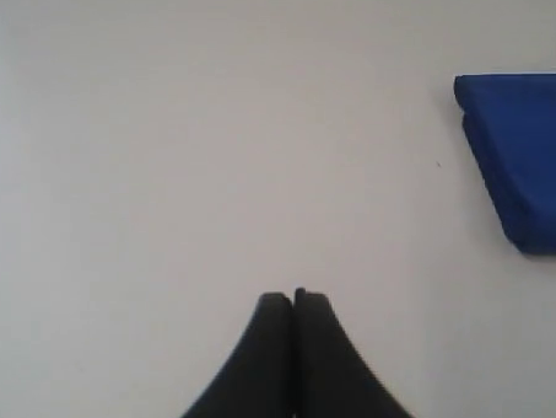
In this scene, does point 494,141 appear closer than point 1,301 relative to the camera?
No

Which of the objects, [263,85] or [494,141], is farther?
[263,85]

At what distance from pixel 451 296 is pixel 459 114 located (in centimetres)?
18.9

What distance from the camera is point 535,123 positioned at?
0.458m

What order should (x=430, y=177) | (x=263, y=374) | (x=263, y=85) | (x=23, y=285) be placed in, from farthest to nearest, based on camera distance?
1. (x=263, y=85)
2. (x=430, y=177)
3. (x=23, y=285)
4. (x=263, y=374)

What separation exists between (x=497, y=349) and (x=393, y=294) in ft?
0.208

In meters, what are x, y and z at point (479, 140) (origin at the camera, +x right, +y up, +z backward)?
(0.152, 0.051, -0.453)

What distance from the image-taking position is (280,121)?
0.484 meters

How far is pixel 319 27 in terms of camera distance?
594 millimetres

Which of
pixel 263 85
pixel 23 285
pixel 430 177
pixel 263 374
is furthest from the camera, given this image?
pixel 263 85

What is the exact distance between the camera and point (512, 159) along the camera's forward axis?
428 millimetres

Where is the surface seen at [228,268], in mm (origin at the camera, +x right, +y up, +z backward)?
(-30, -37, -377)

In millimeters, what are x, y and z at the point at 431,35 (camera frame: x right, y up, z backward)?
(150, 170, -584)

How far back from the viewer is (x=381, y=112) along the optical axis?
1.616 feet

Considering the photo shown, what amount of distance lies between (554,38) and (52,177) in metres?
0.473

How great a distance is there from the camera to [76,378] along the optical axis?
1.068 ft

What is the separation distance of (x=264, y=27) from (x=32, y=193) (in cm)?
28.6

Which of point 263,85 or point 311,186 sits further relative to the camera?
point 263,85

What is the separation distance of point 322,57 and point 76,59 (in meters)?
0.225

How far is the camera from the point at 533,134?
0.450 metres

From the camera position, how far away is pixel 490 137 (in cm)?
44.8

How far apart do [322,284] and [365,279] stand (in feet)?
0.088

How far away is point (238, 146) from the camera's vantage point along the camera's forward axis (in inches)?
18.12
